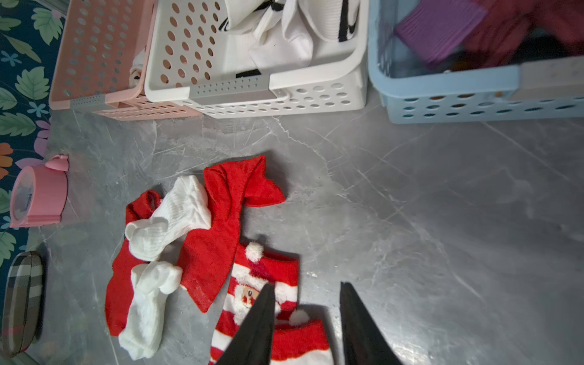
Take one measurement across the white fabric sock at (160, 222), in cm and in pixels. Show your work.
Actual size ≈ 10.2 cm
Endpoints: (129, 241), (206, 195)
Apparent size = √((206 − 129)² + (241 − 195)²) = 90 px
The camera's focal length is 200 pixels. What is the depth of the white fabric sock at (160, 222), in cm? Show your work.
Depth = focal length × actual size / apparent size = 200 × 10.2 / 90 = 22.7 cm
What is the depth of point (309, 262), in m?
0.203
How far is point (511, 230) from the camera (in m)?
0.149
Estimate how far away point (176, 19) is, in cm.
21.8
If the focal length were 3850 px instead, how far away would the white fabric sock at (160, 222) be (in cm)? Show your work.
Depth = focal length × actual size / apparent size = 3850 × 10.2 / 90 = 436.3 cm
